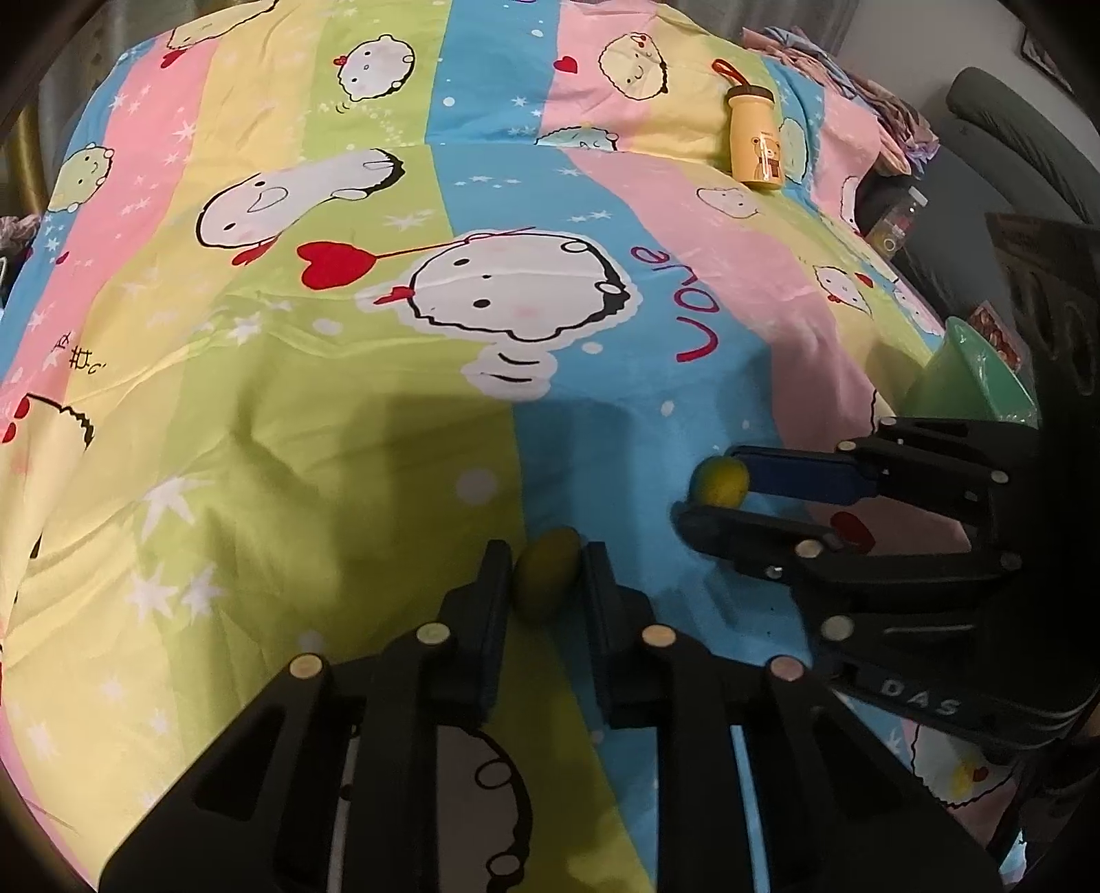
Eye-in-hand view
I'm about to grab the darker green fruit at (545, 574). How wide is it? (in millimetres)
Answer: 17 millimetres
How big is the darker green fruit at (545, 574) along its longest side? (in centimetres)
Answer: 3.0 centimetres
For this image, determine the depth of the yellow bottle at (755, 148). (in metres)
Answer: 0.361 metres
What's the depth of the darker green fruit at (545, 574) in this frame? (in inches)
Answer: 4.4 inches
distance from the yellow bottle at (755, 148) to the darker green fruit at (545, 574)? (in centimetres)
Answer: 52.1 centimetres
